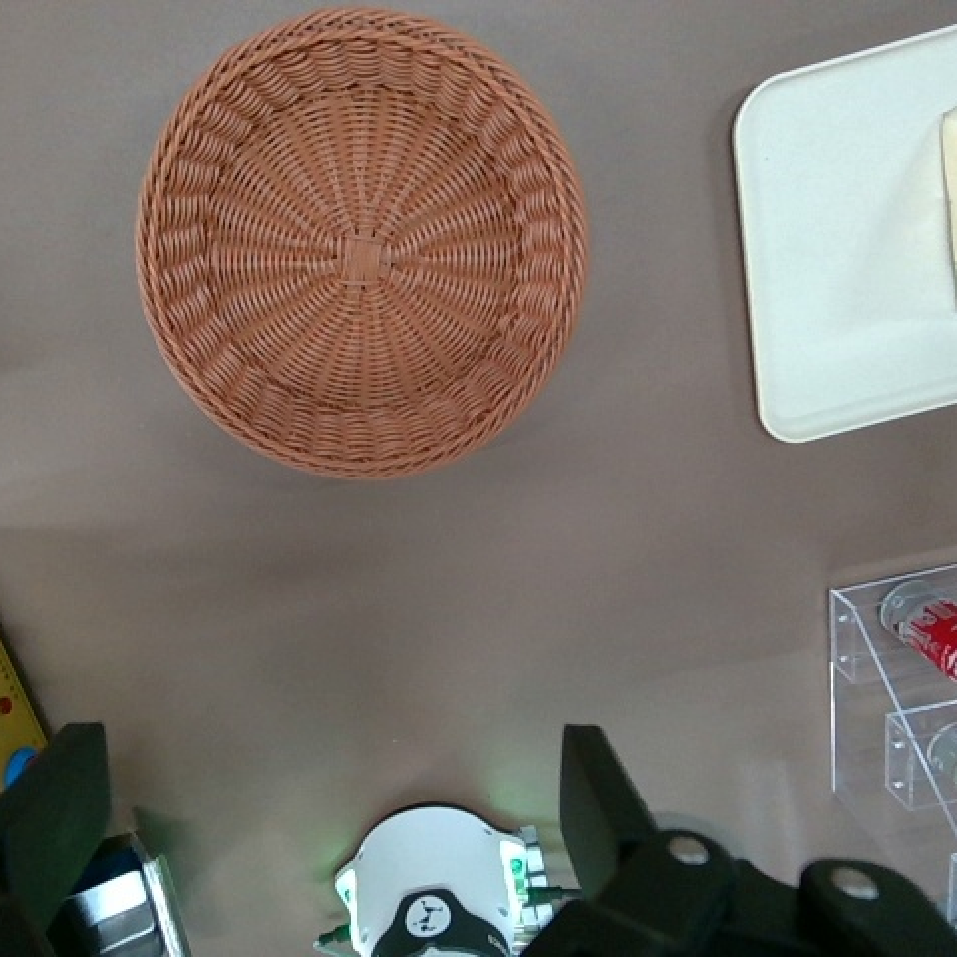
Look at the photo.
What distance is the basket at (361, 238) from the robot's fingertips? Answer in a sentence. The gap between the jaw tips and the basket is about 43.7cm.
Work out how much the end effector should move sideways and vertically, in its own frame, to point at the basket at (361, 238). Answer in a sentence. The in-plane displacement from the gripper axis to the basket at (361, 238) amounts to 1.1cm left and 16.2cm up.
